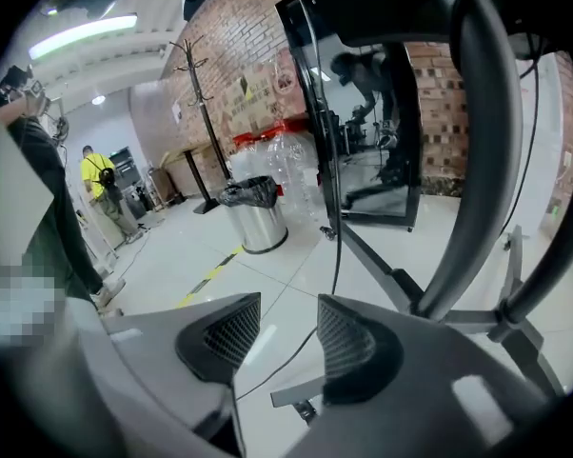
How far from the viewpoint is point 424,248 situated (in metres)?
0.369

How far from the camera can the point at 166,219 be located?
1.996 metres

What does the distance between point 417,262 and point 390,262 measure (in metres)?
0.088

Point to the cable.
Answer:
[290,358]

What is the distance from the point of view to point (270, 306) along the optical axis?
15.37 inches

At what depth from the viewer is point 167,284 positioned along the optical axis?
0.586 meters

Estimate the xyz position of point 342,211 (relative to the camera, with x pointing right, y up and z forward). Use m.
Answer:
(0.244, 0.075, 0.601)

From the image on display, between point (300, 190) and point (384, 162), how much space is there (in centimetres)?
35.7

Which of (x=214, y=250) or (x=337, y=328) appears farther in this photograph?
(x=214, y=250)

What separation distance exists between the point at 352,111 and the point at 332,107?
0.071m

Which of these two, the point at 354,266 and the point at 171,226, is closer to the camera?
the point at 354,266

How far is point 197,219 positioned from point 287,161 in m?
1.230

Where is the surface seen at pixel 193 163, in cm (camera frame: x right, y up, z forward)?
(-104.6, 73.0, 138.0)

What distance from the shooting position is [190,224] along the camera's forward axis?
50.82 inches

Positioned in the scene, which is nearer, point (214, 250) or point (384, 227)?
point (384, 227)

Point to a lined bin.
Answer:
(251, 213)

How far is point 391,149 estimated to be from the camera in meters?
0.362

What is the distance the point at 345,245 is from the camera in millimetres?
508

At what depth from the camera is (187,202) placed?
2.570 metres
